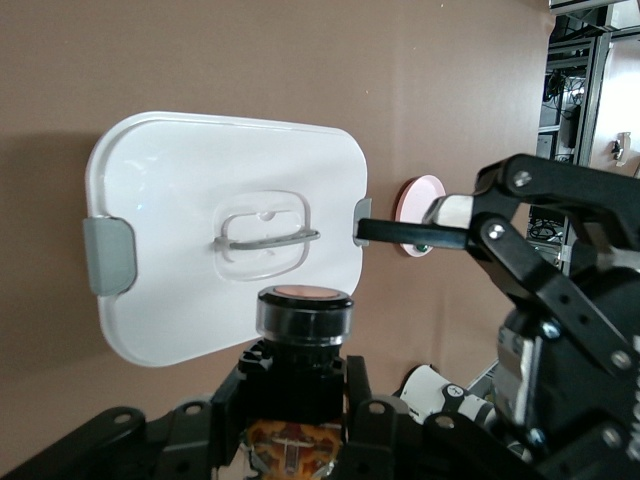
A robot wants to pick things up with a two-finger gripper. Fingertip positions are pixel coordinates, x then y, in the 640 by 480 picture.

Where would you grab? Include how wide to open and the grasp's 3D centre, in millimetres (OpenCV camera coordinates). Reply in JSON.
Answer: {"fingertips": [[273, 254], [274, 228]], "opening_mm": 29, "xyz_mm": [-53, -3, 423]}

